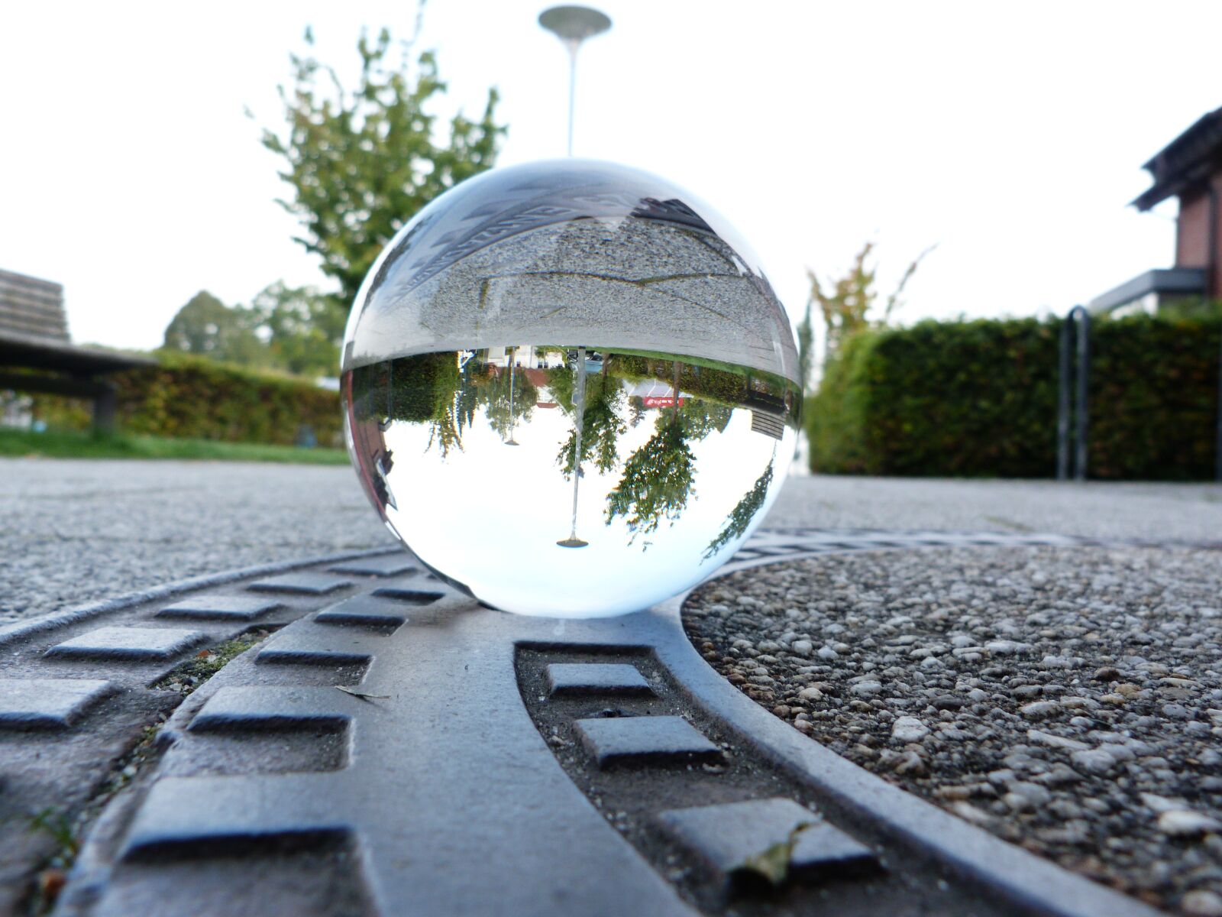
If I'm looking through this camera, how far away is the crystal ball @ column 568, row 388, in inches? ~6.6 in.
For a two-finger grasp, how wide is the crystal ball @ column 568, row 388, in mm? ~80 mm.
